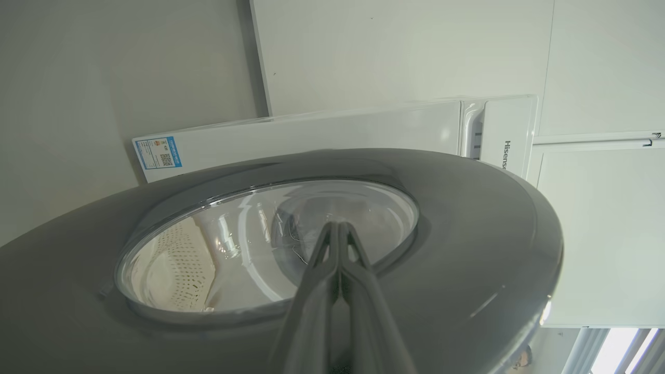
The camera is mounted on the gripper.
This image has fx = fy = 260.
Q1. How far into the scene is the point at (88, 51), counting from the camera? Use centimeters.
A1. The depth of the point at (88, 51) is 46.7 cm.

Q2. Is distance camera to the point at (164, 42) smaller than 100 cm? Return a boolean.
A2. true

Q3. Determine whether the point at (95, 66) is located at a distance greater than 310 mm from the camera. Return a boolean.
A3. true

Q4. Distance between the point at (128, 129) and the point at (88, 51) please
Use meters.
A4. Between the point at (128, 129) and the point at (88, 51), the distance is 0.160 m.

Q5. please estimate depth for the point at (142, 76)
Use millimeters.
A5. The point at (142, 76) lies at roughly 574 mm from the camera.

